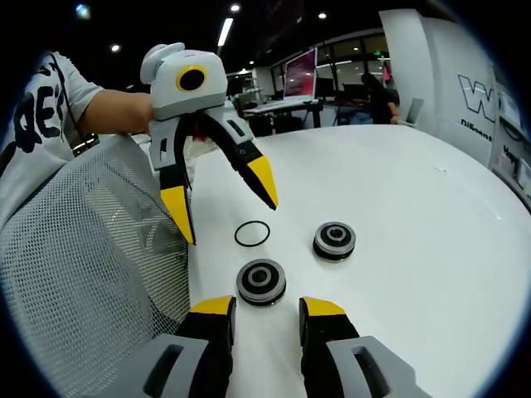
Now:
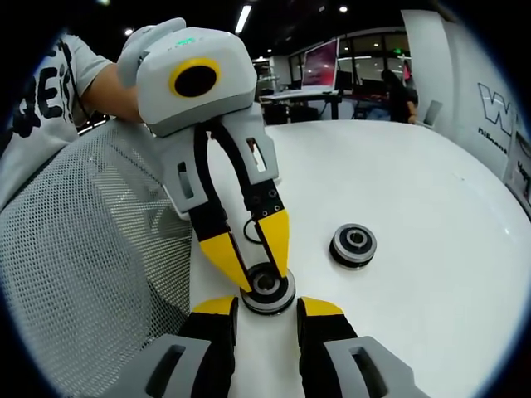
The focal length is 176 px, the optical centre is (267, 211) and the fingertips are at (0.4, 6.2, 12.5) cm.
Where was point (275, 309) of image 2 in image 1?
[268, 298]
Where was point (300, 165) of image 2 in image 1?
[284, 172]
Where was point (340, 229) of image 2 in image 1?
[321, 227]
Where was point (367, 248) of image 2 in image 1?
[347, 241]
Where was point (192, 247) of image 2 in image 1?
[189, 255]
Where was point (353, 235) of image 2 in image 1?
[333, 231]
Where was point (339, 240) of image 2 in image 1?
[320, 236]
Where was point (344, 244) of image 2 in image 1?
[325, 239]
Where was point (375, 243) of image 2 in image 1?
[354, 237]
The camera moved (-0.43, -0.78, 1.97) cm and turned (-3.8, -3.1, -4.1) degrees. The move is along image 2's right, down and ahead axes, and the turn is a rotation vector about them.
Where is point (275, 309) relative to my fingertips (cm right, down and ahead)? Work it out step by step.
Same point in image 1: (268, 298)
Lens distortion: too large to triangulate
Depth: about 10.9 cm
Right of the camera: about 0.5 cm
Down from the camera: about 6.8 cm
From the fingertips = (right, down, depth) - fingertips = (0.5, 6.8, 10.9) - (0.4, 6.2, 12.5) = (0.1, 0.6, -1.6) cm
Between the fingers? yes
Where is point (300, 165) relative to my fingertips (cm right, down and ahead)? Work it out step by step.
Same point in image 1: (284, 172)
Lens distortion: small
Corrected for the turn = (284, 172) rotated by (3.8, 3.1, 4.1) degrees = (297, 161)
Shift in y = 161 - 165 = -4 px, too small to triangulate
Depth: about 29.6 cm
Right of the camera: about 5.8 cm
Down from the camera: about -8.0 cm
From the fingertips = (right, down, depth) - fingertips = (5.8, -8.0, 29.6) - (0.4, 6.2, 12.5) = (5.4, -14.2, 17.1) cm
Between the fingers? no
